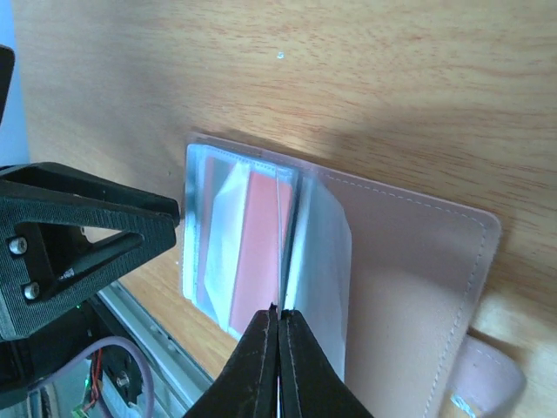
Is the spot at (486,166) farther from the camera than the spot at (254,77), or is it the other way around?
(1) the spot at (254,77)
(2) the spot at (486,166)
(1) the spot at (254,77)
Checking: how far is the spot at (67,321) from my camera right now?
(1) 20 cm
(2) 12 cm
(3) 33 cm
(3) 33 cm
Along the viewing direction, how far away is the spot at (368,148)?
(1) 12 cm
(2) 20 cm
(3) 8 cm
(1) 12 cm
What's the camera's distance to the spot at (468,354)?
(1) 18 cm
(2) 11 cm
(2) 11 cm
